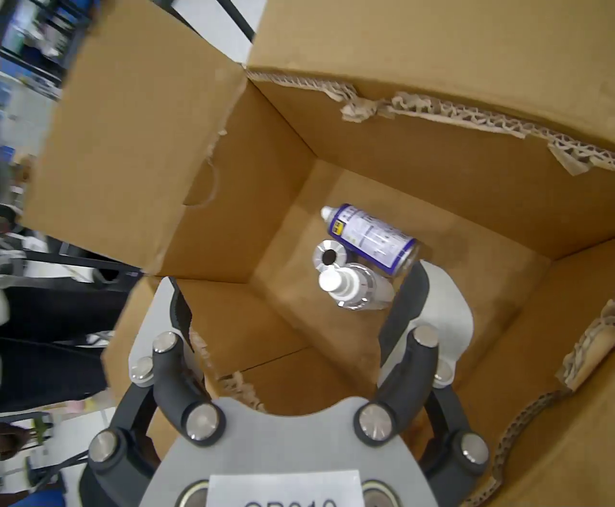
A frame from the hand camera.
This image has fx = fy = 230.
viewer distance to the spray can at (372, 236) = 0.24 metres
the point at (118, 257) range from camera = 0.23 metres
front-most of the point at (160, 256), the point at (273, 85) = the point at (273, 85)
